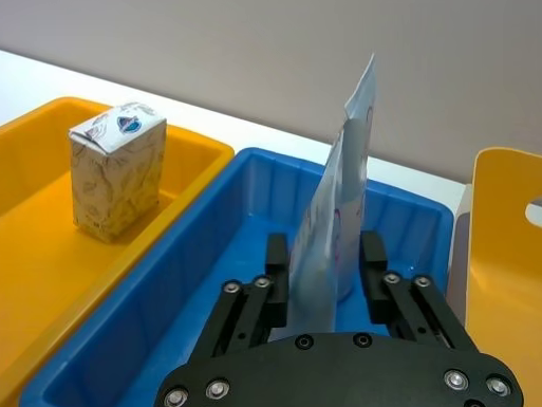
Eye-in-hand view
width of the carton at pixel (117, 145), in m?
0.061 m
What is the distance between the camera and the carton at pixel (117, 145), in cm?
25.2 cm
